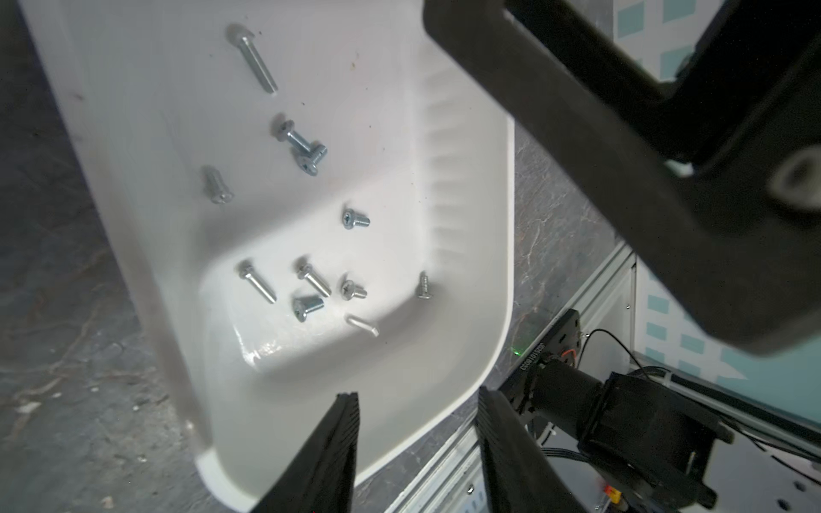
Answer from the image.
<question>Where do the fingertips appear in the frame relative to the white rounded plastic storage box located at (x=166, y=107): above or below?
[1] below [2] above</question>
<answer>1</answer>
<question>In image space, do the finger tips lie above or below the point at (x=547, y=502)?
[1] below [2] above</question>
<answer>2</answer>
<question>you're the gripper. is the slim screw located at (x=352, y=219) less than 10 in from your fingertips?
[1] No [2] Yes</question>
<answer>2</answer>
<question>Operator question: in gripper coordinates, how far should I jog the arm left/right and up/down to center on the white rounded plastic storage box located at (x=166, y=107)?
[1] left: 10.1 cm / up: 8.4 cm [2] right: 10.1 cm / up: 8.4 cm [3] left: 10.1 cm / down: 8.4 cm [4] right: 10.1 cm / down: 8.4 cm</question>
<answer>1</answer>
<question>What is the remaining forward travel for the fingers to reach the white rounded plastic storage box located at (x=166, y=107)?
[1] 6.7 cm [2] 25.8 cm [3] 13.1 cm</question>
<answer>1</answer>
